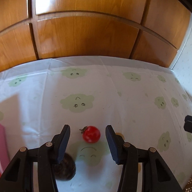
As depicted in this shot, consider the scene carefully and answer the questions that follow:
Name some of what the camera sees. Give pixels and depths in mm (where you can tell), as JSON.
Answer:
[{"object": "pink tray", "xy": [0, 141]}, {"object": "dark brown fruit", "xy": [64, 168], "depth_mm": 82}, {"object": "tan fruit", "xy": [122, 135]}, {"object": "red cherry tomato", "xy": [91, 134], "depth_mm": 124}]

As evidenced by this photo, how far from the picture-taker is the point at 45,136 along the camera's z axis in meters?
0.12

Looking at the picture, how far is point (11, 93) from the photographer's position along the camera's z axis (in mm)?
154

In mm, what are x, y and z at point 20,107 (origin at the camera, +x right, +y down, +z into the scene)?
(-156, 21, 140)

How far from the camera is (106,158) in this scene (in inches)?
4.74

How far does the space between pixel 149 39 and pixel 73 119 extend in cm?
43.2

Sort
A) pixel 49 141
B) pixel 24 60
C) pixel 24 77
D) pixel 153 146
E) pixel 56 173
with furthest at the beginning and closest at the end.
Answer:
pixel 24 60, pixel 24 77, pixel 153 146, pixel 49 141, pixel 56 173

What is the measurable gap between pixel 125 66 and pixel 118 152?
0.28m

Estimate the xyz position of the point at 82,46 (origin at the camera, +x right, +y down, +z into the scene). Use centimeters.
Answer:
(-4.5, -17.7, 28.4)

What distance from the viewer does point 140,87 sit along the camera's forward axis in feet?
0.80

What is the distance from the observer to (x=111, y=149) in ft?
0.28

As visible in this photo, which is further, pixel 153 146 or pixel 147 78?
pixel 147 78

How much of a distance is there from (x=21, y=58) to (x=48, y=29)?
0.15m

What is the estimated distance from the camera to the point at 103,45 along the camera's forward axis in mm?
300

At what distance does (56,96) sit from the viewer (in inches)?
6.87

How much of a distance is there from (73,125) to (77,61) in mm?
193

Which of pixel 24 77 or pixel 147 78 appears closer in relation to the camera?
pixel 24 77

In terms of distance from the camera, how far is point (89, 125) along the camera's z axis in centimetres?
15.2
